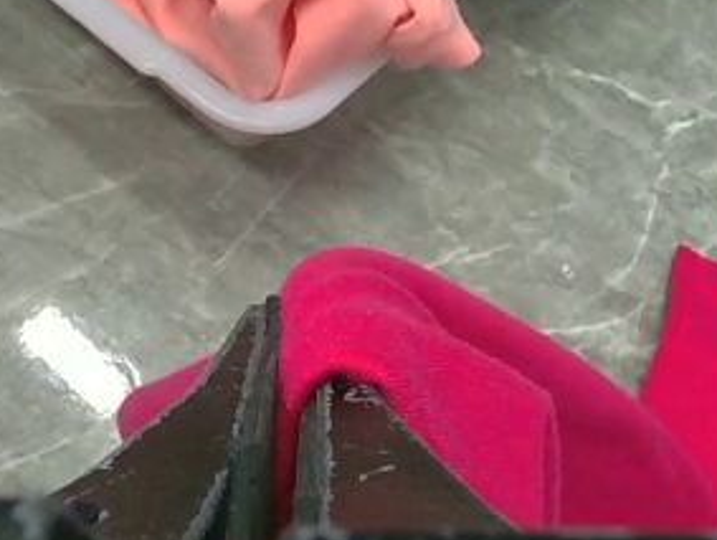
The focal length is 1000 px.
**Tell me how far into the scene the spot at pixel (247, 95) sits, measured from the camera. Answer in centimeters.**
approximately 39.1 centimeters

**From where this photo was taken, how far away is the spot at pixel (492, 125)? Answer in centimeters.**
approximately 53.8 centimeters

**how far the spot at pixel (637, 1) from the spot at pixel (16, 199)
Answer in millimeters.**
approximately 374 millimeters

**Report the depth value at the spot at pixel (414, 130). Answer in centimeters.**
approximately 52.7 centimeters

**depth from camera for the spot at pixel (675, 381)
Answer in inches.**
approximately 20.0 inches

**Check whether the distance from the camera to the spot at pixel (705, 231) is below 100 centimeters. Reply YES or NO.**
YES

